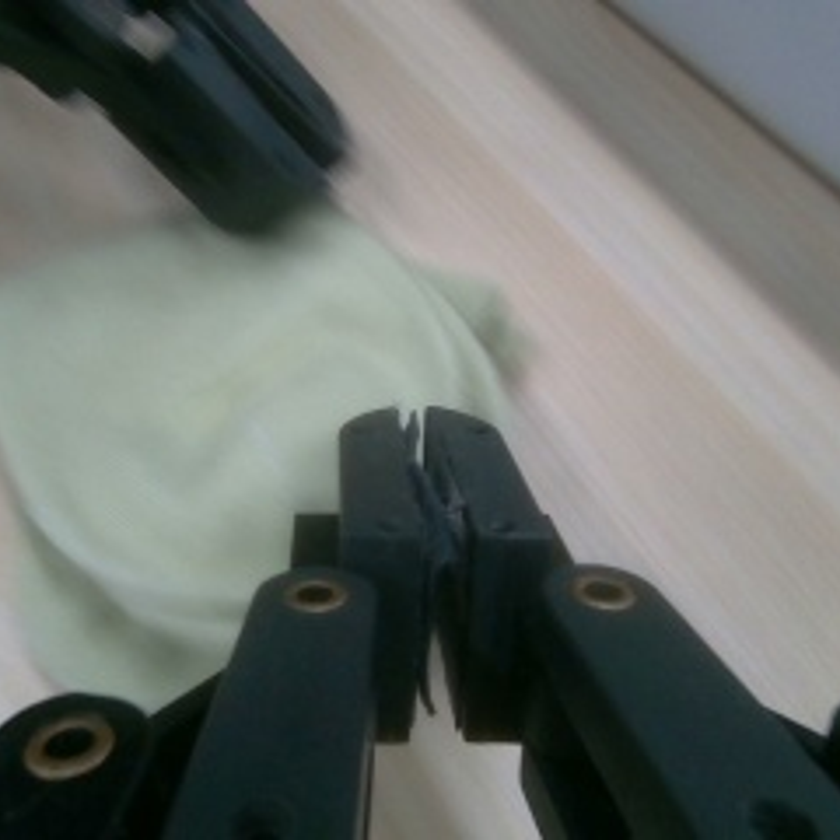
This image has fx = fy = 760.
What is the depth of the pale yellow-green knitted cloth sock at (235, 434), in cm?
14.4
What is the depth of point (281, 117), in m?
0.143
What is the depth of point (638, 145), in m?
0.174
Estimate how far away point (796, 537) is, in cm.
12.8
